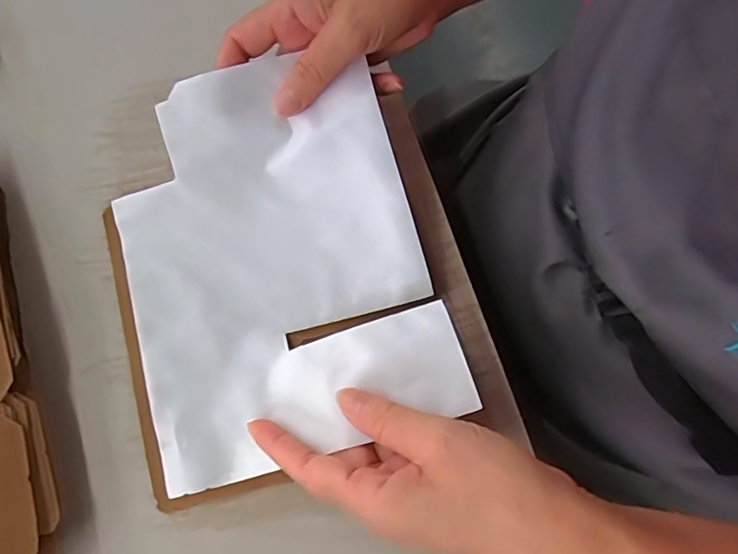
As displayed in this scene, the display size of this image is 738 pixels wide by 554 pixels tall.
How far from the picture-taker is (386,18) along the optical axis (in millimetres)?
287

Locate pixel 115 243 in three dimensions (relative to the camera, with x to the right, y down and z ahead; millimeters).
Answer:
(-163, -22, 310)

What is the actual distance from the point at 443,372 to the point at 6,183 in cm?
30.2

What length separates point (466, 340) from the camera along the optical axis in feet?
1.066

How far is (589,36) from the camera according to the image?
26.0 cm

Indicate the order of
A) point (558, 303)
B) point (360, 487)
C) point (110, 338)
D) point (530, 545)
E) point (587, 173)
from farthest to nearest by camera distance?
point (558, 303) > point (110, 338) > point (587, 173) > point (360, 487) > point (530, 545)

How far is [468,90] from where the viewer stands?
19.24 inches

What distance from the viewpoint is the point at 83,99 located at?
381mm

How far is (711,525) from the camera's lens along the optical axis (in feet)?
0.794

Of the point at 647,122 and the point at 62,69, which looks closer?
the point at 647,122

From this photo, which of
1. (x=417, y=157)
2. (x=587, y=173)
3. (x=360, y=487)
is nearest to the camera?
(x=360, y=487)

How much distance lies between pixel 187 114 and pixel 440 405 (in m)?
0.224

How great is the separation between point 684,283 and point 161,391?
263 millimetres

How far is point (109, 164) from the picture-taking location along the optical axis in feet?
1.070

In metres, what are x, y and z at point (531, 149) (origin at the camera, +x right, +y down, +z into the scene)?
(0.100, -0.080, 0.347)

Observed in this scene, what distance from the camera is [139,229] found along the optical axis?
30.9 centimetres

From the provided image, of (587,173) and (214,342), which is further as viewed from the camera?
(214,342)

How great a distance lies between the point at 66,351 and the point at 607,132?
0.310 m

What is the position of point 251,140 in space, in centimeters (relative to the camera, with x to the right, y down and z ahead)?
(-7.4, -8.5, 31.3)

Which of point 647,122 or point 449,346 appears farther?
point 449,346

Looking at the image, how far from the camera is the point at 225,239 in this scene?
31.4 centimetres

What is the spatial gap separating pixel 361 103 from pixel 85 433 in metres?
0.250

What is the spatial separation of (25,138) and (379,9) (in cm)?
26.2
